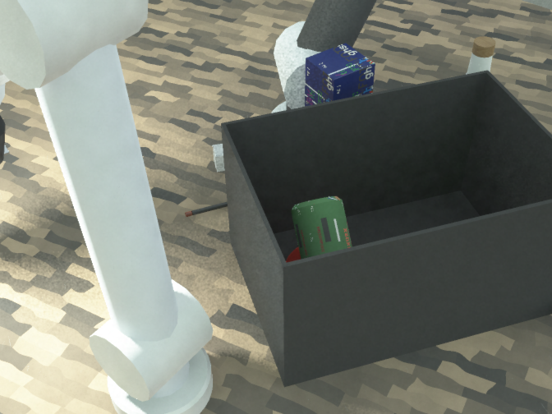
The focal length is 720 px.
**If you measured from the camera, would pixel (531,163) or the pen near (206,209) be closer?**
pixel (531,163)

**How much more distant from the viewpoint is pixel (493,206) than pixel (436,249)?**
26.0 centimeters

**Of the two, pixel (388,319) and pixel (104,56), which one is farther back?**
pixel (388,319)

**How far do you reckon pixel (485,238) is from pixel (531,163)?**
18.5 centimeters

